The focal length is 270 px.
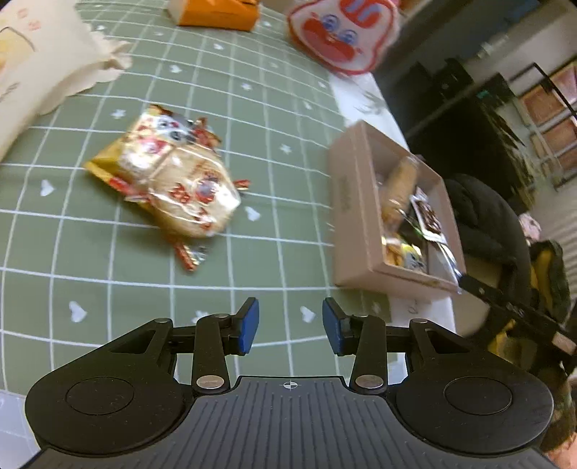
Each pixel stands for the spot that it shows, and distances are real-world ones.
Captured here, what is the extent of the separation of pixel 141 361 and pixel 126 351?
0.014 m

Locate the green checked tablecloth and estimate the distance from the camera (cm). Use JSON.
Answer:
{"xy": [90, 253], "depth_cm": 16.7}

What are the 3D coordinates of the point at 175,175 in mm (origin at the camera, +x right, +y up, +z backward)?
(-88, 49, -192)

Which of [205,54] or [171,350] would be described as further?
[205,54]

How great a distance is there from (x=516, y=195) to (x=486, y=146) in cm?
45.6

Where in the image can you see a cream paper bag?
(40, 65)

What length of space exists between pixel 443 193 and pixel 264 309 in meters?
0.350

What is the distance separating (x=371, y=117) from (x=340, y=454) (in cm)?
55.4

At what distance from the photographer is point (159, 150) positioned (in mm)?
202

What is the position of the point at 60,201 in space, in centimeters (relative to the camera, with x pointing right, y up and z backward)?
(-19.0, 3.1, -16.2)

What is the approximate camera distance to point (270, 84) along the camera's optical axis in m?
0.357

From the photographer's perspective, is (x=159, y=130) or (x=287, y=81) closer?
(x=159, y=130)

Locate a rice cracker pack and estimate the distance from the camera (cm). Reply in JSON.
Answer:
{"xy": [173, 177], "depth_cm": 19.1}

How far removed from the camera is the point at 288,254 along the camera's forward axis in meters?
0.263

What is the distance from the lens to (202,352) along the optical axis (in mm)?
73

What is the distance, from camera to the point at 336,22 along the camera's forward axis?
0.390 m

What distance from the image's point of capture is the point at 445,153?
1.924 metres

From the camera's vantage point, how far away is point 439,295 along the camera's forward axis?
32.8cm

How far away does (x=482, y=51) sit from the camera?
1.411 meters
